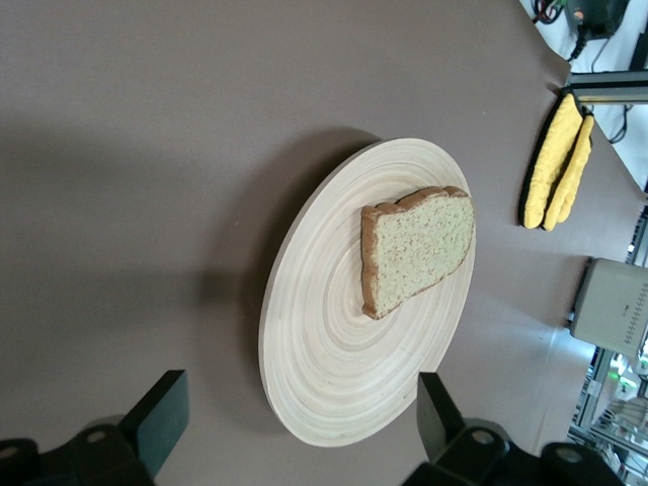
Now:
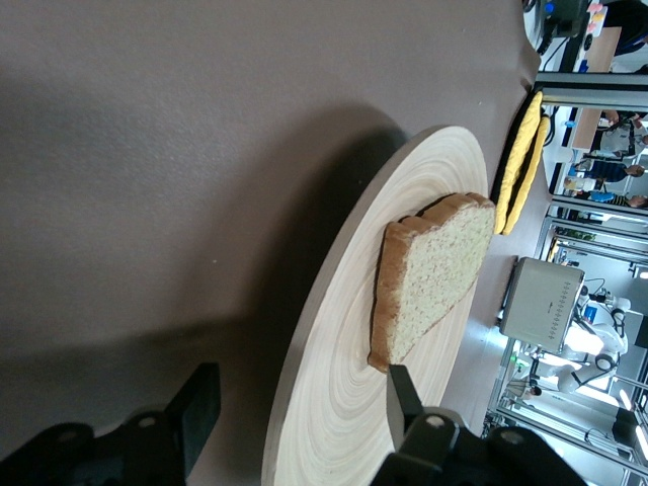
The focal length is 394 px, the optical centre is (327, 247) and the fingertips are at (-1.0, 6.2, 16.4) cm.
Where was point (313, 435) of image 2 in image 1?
[311, 351]
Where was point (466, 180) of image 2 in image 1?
[442, 177]
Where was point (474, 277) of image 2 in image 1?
[463, 255]
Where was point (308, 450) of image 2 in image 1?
[306, 359]
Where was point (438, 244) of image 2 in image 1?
[410, 223]
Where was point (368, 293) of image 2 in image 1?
[355, 257]
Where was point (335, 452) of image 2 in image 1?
[334, 370]
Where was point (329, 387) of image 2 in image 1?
[324, 321]
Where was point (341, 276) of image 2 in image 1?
[317, 240]
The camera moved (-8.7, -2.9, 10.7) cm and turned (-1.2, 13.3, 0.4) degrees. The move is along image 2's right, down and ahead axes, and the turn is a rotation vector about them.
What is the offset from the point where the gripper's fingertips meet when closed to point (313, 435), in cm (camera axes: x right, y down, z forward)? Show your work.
Same point in image 1: (311, 351)
Lens distortion: small
With the camera's turn undone = (311, 351) rotated by (1.2, -13.3, -0.4) degrees = (218, 346)
Disparity in x = 218 − 313 = -95 px
Pixels from centre = 218 − 327 = -109 px
Depth = (focal length × move right − pixels from centre × move ahead) ÷ disparity = (394 × (-8.7) − (-109) × 10.7) ÷ (-95) = (-3427.8 − (-1166.3)) ÷ (-95) = -2261.5 ÷ (-95) = 23.8 cm
Right of the camera ≈ -0.8 cm
Down from the camera ≈ 11.5 cm
From the fingertips = (right, down, depth) − fingertips = (-0.8, 11.5, 23.8) − (-1.0, 6.2, 16.4) = (0.2, 5.3, 7.4) cm
Between the fingers? no
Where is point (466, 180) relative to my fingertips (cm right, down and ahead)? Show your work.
Same point in image 1: (442, 177)
Lens distortion: small
With the camera's turn undone = (442, 177) rotated by (1.2, -13.3, -0.4) degrees = (347, 171)
Disparity in x = 347 − 466 = -119 px
Pixels from centre = 347 − 327 = 20 px
Depth = (focal length × move right − pixels from centre × move ahead) ÷ disparity = (394 × (-8.7) − 20 × 10.7) ÷ (-119) = (-3427.8 − 214) ÷ (-119) = -3641.8 ÷ (-119) = 30.6 cm
Right of the camera = (x − centre x) × depth ÷ focal length = (466 − 327) × 30.6 ÷ 394 = 10.8 cm
Down from the camera = (y − centre y) × depth ÷ focal length = (180 − 247) × 30.6 ÷ 394 = -5.2 cm
From the fingertips = (right, down, depth) − fingertips = (10.8, -5.2, 30.6) − (-1.0, 6.2, 16.4) = (11.8, -11.4, 14.2) cm
Between the fingers? no
